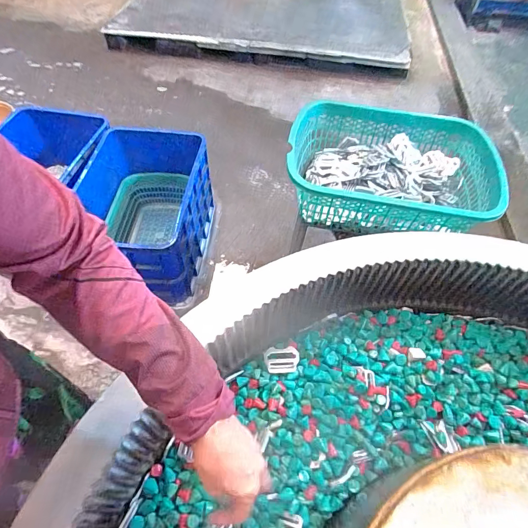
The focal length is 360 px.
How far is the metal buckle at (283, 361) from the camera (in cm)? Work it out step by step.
Edge pixels: (263, 360), (299, 360)
Actual size: about 5.9 cm
Apparent size = 299 - 263 = 36 px
Distance from the camera = focal length * actual size / apparent size = 360 * 5.9 / 36 = 59.0 cm
